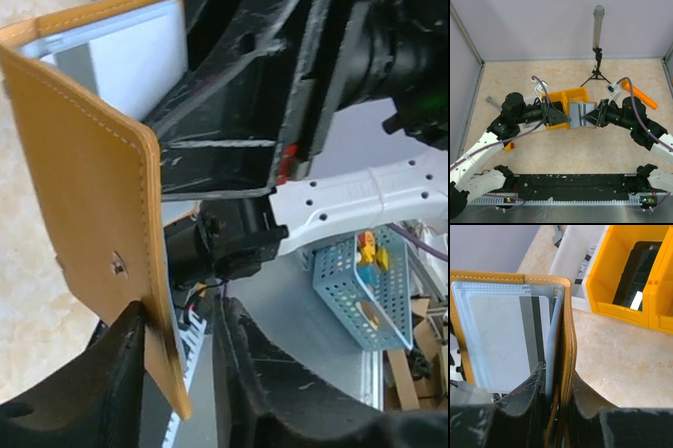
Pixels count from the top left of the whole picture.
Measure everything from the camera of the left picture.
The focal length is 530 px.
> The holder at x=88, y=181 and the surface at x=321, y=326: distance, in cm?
about 77.5 centimetres
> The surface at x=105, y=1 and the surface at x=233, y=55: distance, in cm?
about 4.9 centimetres
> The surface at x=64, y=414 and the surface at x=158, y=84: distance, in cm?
about 14.6 centimetres
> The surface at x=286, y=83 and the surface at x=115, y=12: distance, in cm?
about 7.2 centimetres
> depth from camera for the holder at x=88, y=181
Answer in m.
about 0.144 metres
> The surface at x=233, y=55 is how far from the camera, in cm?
about 19.4 centimetres
